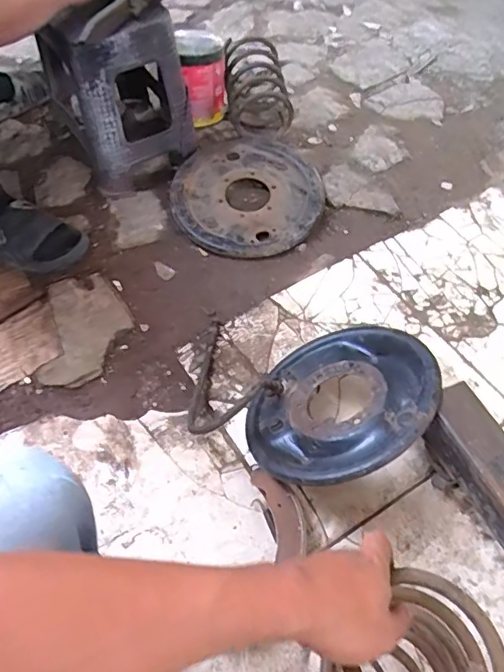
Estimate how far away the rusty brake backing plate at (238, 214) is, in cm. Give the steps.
Edges: (169, 197), (325, 197)
True size ≈ 31.7 cm
Size in pixels = 325 − 169 = 156 px
Focal length ≈ 530 px
Distance = focal length × true size / size in pixels = 530 × 31.7 / 156 = 107.7 cm
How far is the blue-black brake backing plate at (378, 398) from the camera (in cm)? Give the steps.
Edges: (249, 405), (440, 405)
True size ≈ 26.4 cm
Size in pixels = 440 − 249 = 191 px
Distance = focal length × true size / size in pixels = 530 × 26.4 / 191 = 73.3 cm
